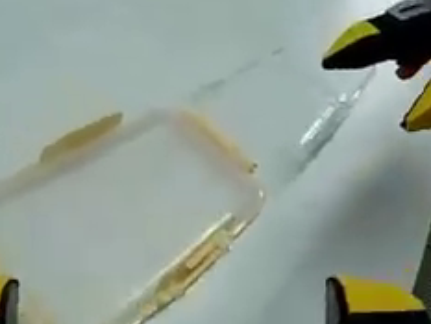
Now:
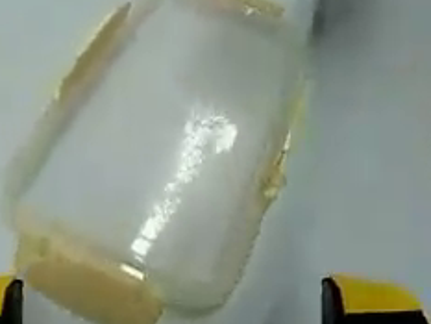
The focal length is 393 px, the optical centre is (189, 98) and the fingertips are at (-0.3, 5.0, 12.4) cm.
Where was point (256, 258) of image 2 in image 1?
out of view
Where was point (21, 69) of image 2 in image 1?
[22, 130]
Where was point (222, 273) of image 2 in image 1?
out of view
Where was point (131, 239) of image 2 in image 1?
[43, 283]
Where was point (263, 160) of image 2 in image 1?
[177, 274]
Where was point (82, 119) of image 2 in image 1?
[49, 187]
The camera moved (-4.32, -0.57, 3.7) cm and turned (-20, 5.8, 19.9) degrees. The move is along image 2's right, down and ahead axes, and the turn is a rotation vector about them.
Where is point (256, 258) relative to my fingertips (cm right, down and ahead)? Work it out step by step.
Same point in image 1: out of view, so can't triangulate
Estimated depth ≈ 15.9 cm
Right of the camera ≈ 2.9 cm
Down from the camera ≈ 6.9 cm
Offset = (right, down, depth) - fingertips = (2.9, 6.9, 15.9) - (-0.3, 5.0, 12.4) = (3.2, 1.9, 3.5) cm
Between the fingers? no
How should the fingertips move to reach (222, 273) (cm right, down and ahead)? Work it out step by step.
Same point in image 1: out of view, so can't triangulate
Estimated depth ≈ 15.4 cm
Right of the camera ≈ 1.4 cm
Down from the camera ≈ 7.4 cm
Offset = (right, down, depth) - fingertips = (1.4, 7.4, 15.4) - (-0.3, 5.0, 12.4) = (1.7, 2.4, 3.0) cm
Between the fingers? no
